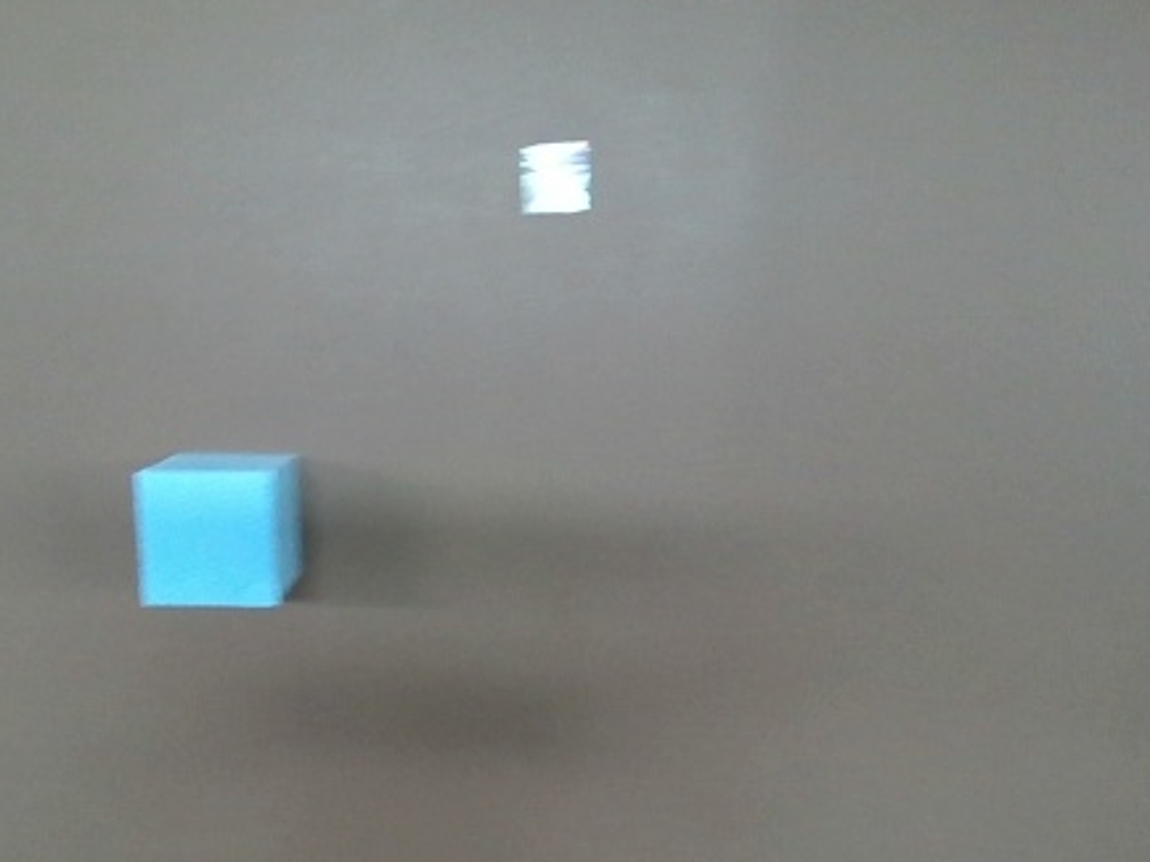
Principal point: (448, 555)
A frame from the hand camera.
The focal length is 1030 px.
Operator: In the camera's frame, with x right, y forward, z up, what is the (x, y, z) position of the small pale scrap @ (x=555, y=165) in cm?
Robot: 4.8, 46.3, 17.6
